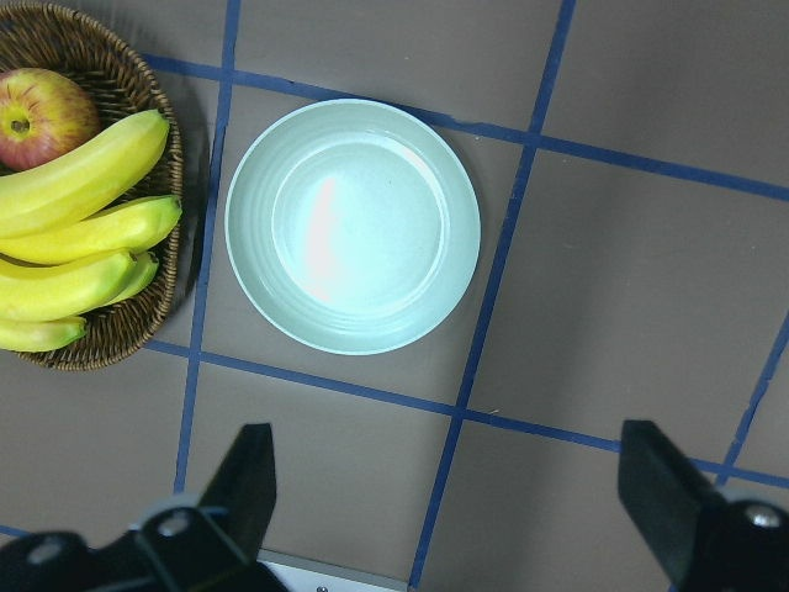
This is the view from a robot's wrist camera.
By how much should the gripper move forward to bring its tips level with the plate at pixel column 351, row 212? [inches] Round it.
Approx. 12in.
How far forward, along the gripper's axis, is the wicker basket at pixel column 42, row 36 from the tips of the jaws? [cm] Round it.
About 29cm.
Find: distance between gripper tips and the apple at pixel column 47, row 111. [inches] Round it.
15in.
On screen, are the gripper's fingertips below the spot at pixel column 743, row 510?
No.
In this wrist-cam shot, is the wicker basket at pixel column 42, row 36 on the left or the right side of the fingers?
That's left.
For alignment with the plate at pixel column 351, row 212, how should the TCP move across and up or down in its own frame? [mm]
The gripper should go 60mm to the left and 40mm up.
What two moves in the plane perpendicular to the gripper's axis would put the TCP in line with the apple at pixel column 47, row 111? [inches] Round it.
To line the gripper up with the apple at pixel column 47, row 111 in its own frame, it should move 10in to the left and 4in up.
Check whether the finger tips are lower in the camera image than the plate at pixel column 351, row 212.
Yes.
